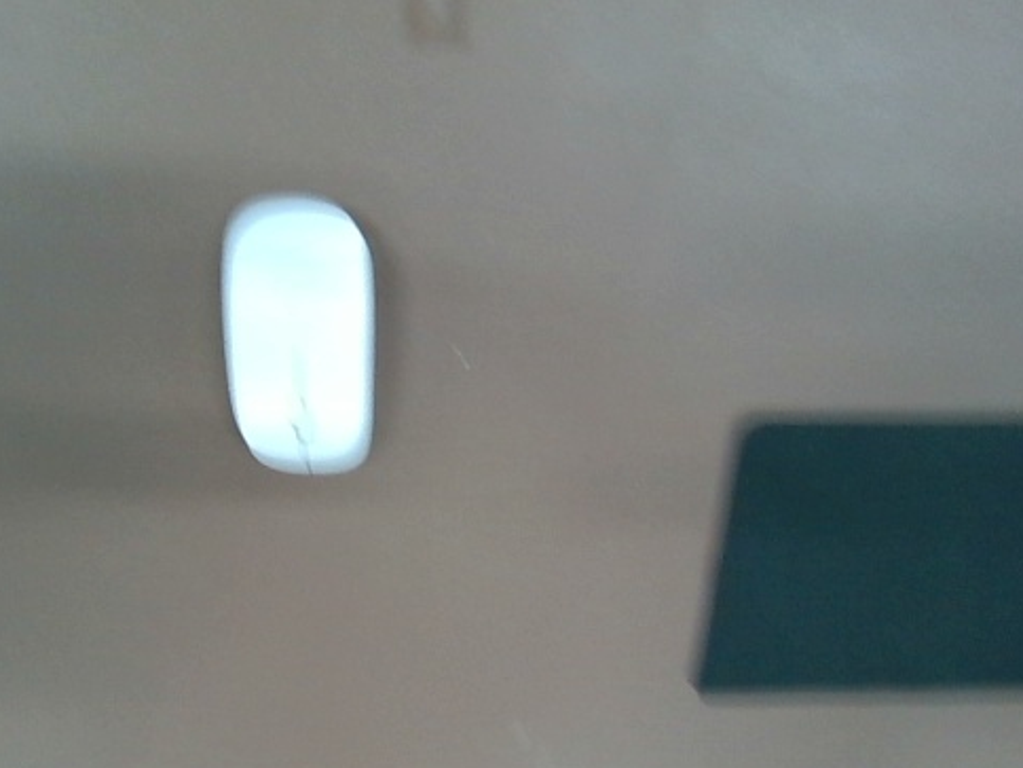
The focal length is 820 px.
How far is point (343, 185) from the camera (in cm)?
33.1
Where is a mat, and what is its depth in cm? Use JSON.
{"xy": [901, 555], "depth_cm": 41.4}
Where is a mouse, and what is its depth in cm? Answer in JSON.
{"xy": [301, 333], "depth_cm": 34.7}
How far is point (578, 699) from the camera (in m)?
0.45
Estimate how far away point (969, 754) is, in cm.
47.4
